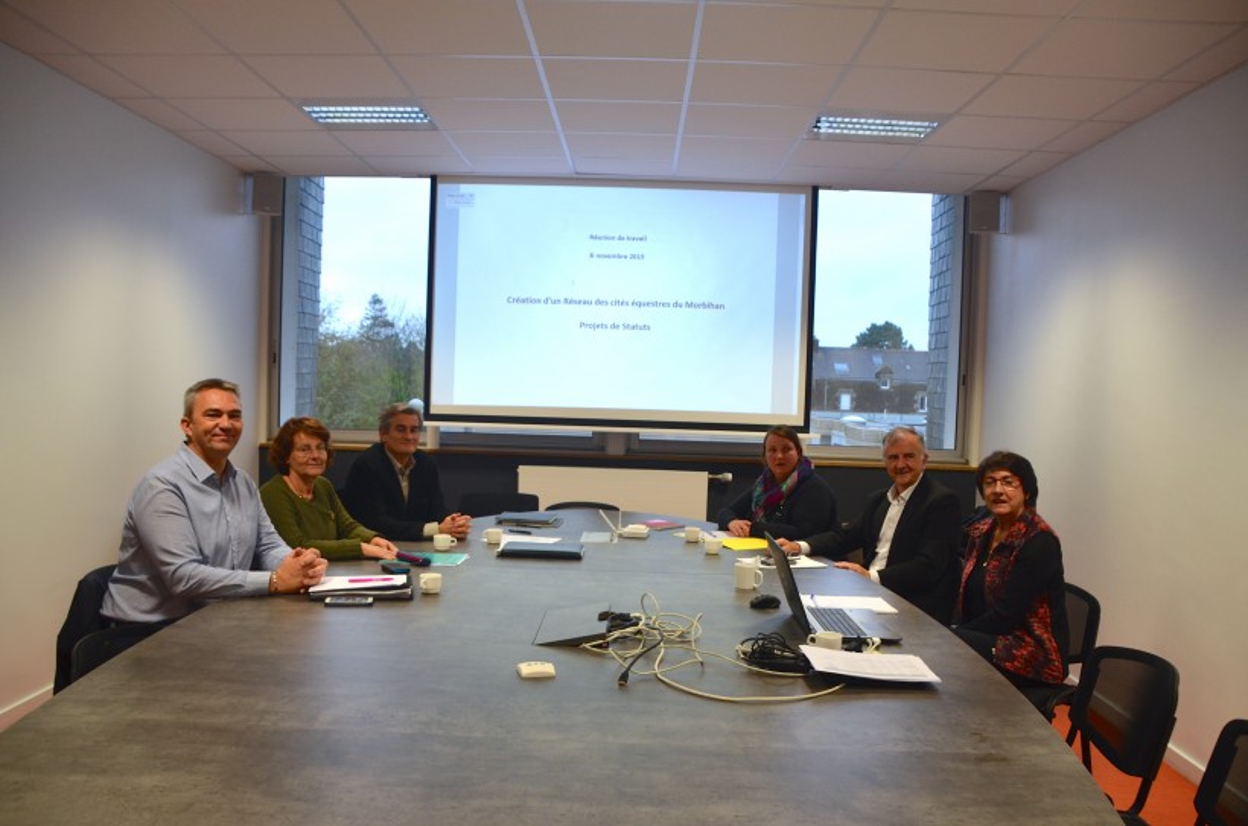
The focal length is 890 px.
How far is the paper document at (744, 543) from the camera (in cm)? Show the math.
Endpoints: (722, 544), (768, 544)
Physical size ≈ 20.2 cm
Apparent size = 768 - 722 = 46 px
Depth = focal length * physical size / apparent size = 890 * 20.2 / 46 = 390.8 cm
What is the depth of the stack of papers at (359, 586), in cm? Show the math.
Endpoints: (308, 588), (412, 587)
Physical size ≈ 32.1 cm
Apparent size = sqrt((412 - 308)^2 + (588 - 587)^2) = 104 px
Depth = focal length * physical size / apparent size = 890 * 32.1 / 104 = 274.7 cm
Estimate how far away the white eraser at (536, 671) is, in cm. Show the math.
Endpoints: (516, 670), (556, 669)
Physical size ≈ 9.0 cm
Apparent size = sqrt((556 - 516)^2 + (670 - 669)^2) = 40 px
Depth = focal length * physical size / apparent size = 890 * 9.0 / 40 = 200.2 cm
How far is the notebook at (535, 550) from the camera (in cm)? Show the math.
Endpoints: (499, 548), (583, 551)
Physical size ≈ 32.9 cm
Apparent size = sqrt((583 - 499)^2 + (551 - 548)^2) = 84 px
Depth = focal length * physical size / apparent size = 890 * 32.9 / 84 = 348.6 cm
